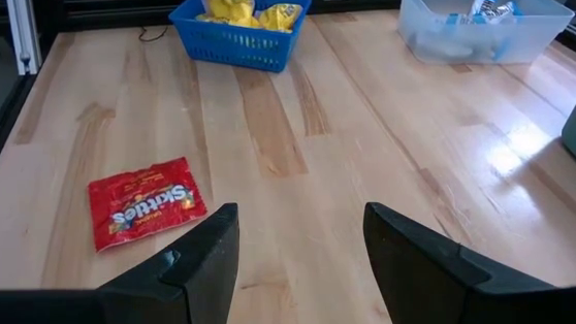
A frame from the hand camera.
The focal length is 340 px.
more distant of the point at (379,220) / the loose red packet @ (145,205): The loose red packet @ (145,205)
nearer to lens (the point at (498,268) / the point at (323,281)): The point at (498,268)
depth at the point at (42,244): 24 centimeters
the point at (402,166)–the loose red packet @ (145,205) distance: 23 centimeters
